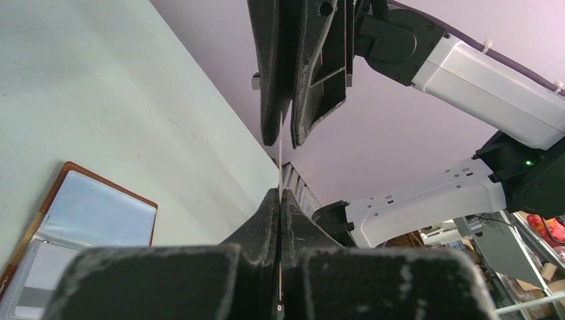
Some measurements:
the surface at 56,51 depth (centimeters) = 32.7
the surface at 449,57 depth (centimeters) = 26.3
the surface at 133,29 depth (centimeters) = 47.2
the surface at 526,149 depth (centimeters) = 33.1
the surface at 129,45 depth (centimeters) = 44.3
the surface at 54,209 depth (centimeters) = 23.9
